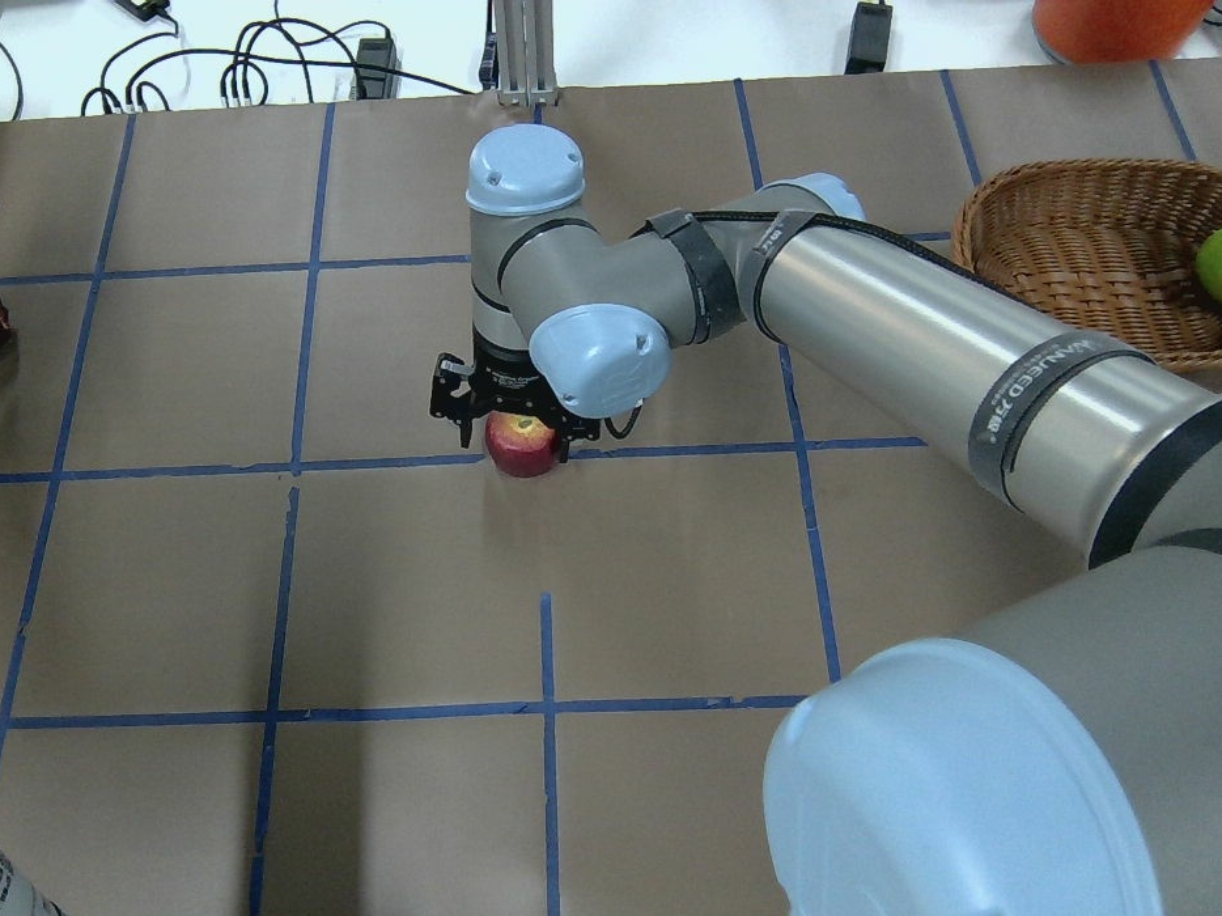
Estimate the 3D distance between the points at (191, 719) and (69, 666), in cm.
13.0
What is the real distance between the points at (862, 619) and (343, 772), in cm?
46.7
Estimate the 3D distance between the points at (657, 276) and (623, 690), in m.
0.392
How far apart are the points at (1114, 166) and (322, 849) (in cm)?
98.9
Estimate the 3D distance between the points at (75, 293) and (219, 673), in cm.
46.6
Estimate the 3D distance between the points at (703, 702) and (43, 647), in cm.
59.3
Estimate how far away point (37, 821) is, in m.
0.769
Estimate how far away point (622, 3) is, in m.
1.236
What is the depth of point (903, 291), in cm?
44.1
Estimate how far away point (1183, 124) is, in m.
1.003
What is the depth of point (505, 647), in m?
0.807
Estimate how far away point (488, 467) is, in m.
0.879
